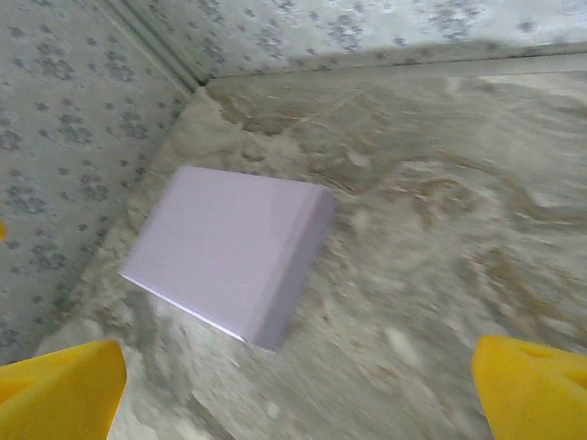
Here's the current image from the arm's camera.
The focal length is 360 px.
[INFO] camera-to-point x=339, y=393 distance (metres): 0.262
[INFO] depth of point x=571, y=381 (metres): 0.067
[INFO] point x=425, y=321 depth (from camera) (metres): 0.256
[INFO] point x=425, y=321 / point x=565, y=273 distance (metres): 0.094
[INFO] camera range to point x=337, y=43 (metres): 0.417
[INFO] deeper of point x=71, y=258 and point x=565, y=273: point x=71, y=258
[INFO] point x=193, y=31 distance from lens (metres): 0.513
